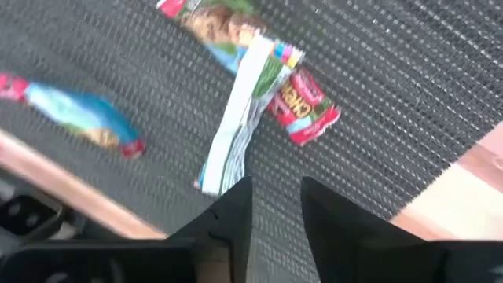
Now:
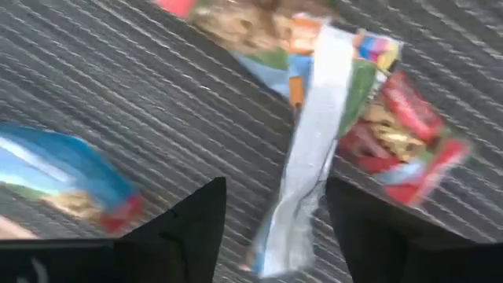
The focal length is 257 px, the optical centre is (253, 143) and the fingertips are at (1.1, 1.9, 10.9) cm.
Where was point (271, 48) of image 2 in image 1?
[225, 41]
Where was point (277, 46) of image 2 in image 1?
[229, 41]
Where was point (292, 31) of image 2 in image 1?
[239, 33]
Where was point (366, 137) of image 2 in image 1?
[281, 102]
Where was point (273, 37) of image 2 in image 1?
[227, 35]
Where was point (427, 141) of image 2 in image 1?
[313, 107]
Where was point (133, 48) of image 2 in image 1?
[143, 36]
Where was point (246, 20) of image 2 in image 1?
[211, 24]
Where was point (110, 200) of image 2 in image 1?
[123, 137]
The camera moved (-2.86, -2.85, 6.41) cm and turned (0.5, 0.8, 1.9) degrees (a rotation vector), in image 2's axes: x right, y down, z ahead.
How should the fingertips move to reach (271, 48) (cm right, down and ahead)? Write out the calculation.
Match in image 1: (225, 41)
Lens distortion: small
With the camera's turn undone = (225, 41) rotated by (-0.5, -0.8, -1.9) degrees = (218, 44)
Parallax in x = 218 − 271 = -53 px
Pixels from centre = 218 − 253 = -35 px
Depth = (focal length × move right − pixels from centre × move ahead) / parallax = (257 × (-2.86) − (-35) × 6.41) / (-53) = (-735.02 − (-224.35)) / (-53) = -510.67 / (-53) = 9.6 cm
Right of the camera = (x − centre x) × depth / focal length = (271 − 253) × 9.6 / 257 = 0.7 cm
Down from the camera = (y − centre y) × depth / focal length = (48 − 143) × 9.6 / 257 = -3.5 cm
From the fingertips = (right, down, depth) − fingertips = (0.7, -3.5, 9.6) − (1.1, 1.9, 10.9) = (-0.4, -5.4, -1.3) cm
Between the fingers? no
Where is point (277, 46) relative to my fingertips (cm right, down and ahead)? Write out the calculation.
Match in image 1: (229, 41)
Lens distortion: small
With the camera's turn undone = (229, 41) rotated by (-0.5, -0.8, -1.9) degrees = (222, 44)
Parallax in x = 222 − 277 = -55 px
Pixels from centre = 222 − 253 = -31 px
Depth = (focal length × move right − pixels from centre × move ahead) / parallax = (257 × (-2.86) − (-31) × 6.41) / (-55) = (-735.02 − (-198.71)) / (-55) = -536.31 / (-55) = 9.8 cm
Right of the camera = (x − centre x) × depth / focal length = (277 − 253) × 9.8 / 257 = 0.9 cm
Down from the camera = (y − centre y) × depth / focal length = (46 − 143) × 9.8 / 257 = -3.7 cm
From the fingertips = (right, down, depth) − fingertips = (0.9, -3.7, 9.8) − (1.1, 1.9, 10.9) = (-0.2, -5.6, -1.1) cm
Between the fingers? no
